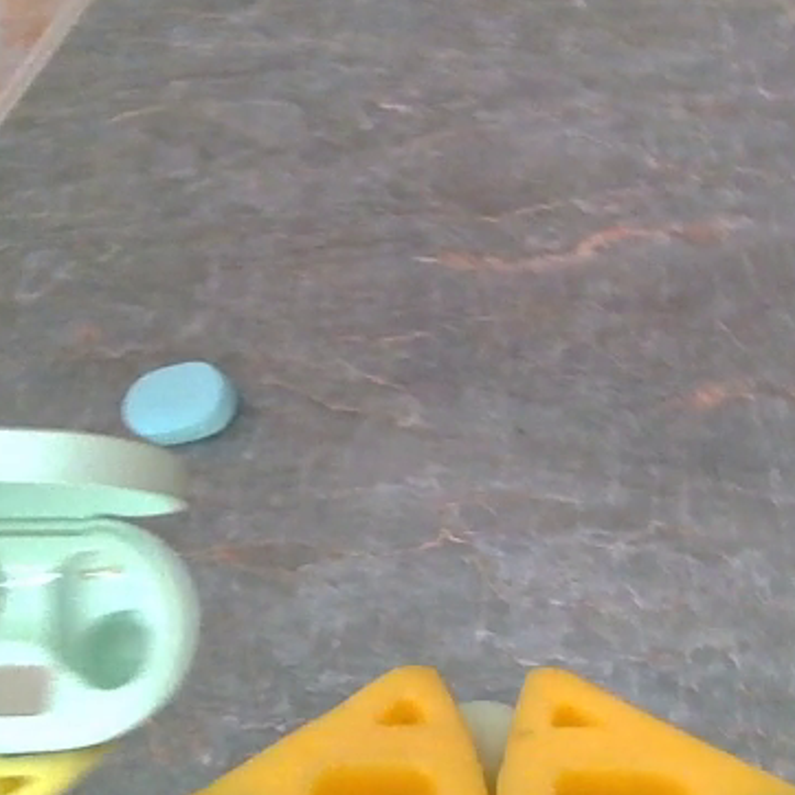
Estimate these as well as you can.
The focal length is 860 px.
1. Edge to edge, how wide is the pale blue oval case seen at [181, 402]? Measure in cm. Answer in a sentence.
The pale blue oval case seen at [181, 402] is roughly 4.5 cm across.
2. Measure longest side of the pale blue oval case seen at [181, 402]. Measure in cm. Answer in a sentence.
Judging from the image, the pale blue oval case seen at [181, 402] is about 6.4 cm long.
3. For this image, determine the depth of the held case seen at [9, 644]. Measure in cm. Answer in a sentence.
The held case seen at [9, 644] sits 14.9 cm from the camera.
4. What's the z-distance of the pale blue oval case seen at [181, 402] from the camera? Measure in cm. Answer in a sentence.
The z-distance from the camera to the pale blue oval case seen at [181, 402] is 47.2 cm.
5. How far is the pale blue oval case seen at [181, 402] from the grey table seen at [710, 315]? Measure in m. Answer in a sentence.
The 3D distance between the pale blue oval case seen at [181, 402] and the grey table seen at [710, 315] comes to 0.292 m.
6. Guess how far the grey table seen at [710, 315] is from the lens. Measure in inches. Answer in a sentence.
The range from the camera to the grey table seen at [710, 315] is 18.1 in.
